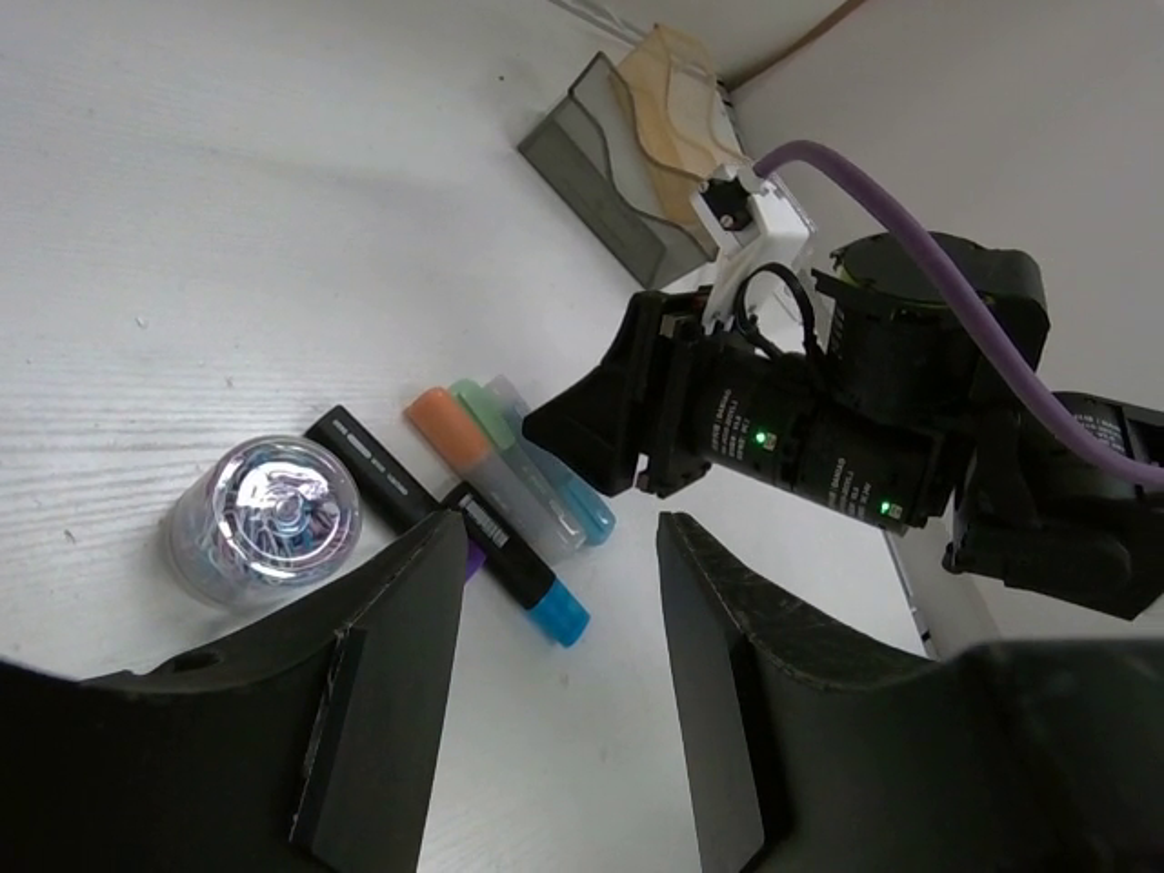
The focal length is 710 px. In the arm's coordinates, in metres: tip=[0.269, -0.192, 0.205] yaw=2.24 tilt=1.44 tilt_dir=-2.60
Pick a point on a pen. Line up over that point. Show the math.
Pen: at (439, 417)
Spot straight below the gripper: (238, 669)
Error right in the image ~ 0.066 m
Error up in the image ~ 0.133 m
Image right, in the arm's axes = (cos(yaw), sin(yaw)) = (cos(2.24), sin(2.24)) = (-0.620, 0.784)
Image up, in the arm's axes = (-sin(yaw), cos(yaw)) = (-0.784, -0.620)
Move = error right * image right + error up * image up = 0.066 * (-0.620, 0.784) + 0.133 * (-0.784, -0.620) = (-0.145, -0.031) m
Goal = tip + move = (0.269, -0.192) + (-0.145, -0.031) = (0.124, -0.223) m
Length of the move = sqrt((-0.145)**2 + (-0.031)**2) = 0.148 m
Lined up before the move (within 0.02 m)? 0.148 >= 0.02, so no
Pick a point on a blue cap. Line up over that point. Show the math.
Blue cap: at (559, 613)
Spot straight below the gripper: (238, 669)
Error right in the image ~ 0.152 m
Error up in the image ~ 0.047 m
Image right, in the arm's axes = (cos(yaw), sin(yaw)) = (cos(2.24), sin(2.24)) = (-0.620, 0.784)
Image up, in the arm's axes = (-sin(yaw), cos(yaw)) = (-0.784, -0.620)
Move = error right * image right + error up * image up = 0.152 * (-0.620, 0.784) + 0.047 * (-0.784, -0.620) = (-0.131, 0.090) m
Goal = tip + move = (0.269, -0.192) + (-0.131, 0.090) = (0.138, -0.102) m
Length of the move = sqrt((-0.131)**2 + 0.090**2) = 0.159 m
Lined up before the move (within 0.02 m)? 0.159 >= 0.02, so no
